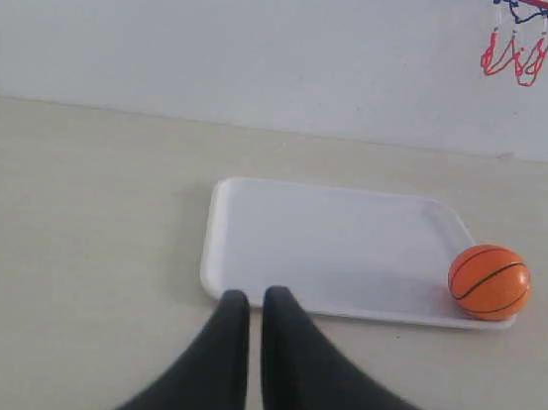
Is the ball at [490, 282] left or right of the gripper, and by how much, in inches? Leave out the unit. Use signs: + is right.
6.9
Tell me whether the tray at [327, 248] is left or right of the end effector.
right
What advance is still needed to bring the fingertips level with the ball at [490, 282], in inches? Leave out the unit.
9.0
What is the remaining forward travel for the fingers to reach the tray at [327, 248], in inches? Leave out the unit.
12.6
